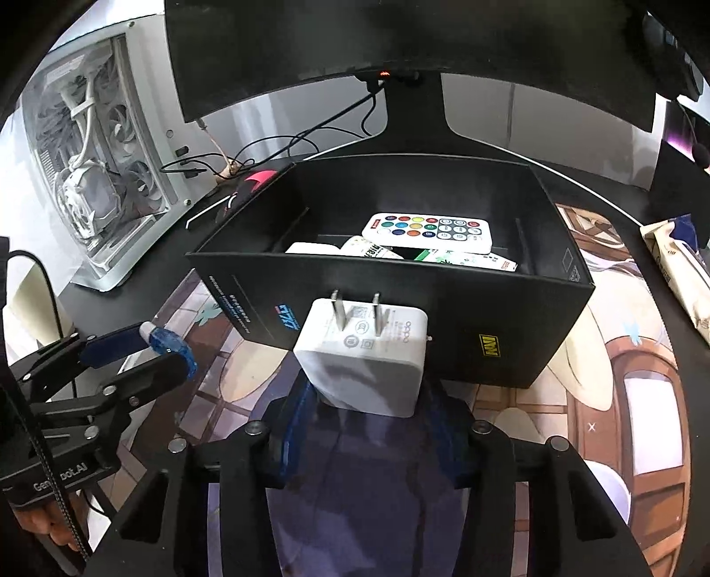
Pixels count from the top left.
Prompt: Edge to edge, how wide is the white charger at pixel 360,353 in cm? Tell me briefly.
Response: About 4.5 centimeters across.

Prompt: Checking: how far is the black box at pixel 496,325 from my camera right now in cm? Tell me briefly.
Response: Estimated at 9.2 centimeters.

